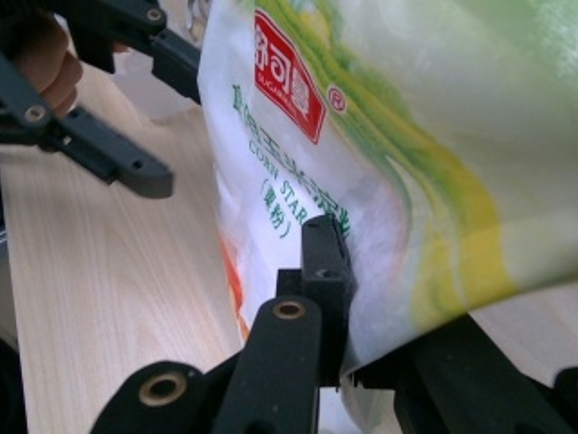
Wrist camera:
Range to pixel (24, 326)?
9.5 inches.

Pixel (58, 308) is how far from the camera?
9.6 inches.

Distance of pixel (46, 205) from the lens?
11.7 inches.

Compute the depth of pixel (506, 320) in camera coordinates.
7.1 inches.

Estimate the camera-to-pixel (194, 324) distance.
8.5 inches.

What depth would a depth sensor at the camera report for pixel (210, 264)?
9.3 inches.

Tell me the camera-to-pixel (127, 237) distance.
10.3 inches.

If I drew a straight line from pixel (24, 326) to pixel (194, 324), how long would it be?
4.4 inches.

